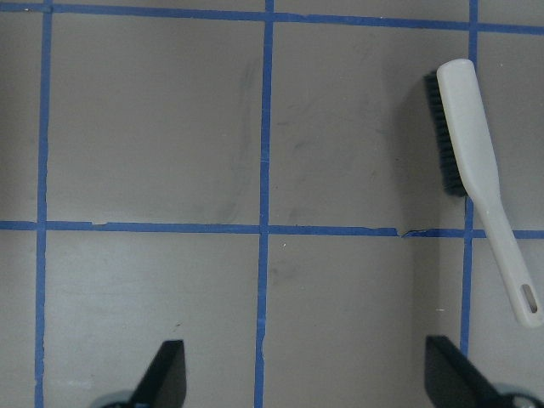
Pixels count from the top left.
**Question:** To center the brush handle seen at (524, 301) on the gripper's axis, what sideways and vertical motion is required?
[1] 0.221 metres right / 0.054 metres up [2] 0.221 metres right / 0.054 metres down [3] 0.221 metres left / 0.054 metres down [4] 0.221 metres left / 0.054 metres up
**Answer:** 2

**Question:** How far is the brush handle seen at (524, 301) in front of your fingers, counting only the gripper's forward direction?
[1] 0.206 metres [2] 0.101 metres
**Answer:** 1

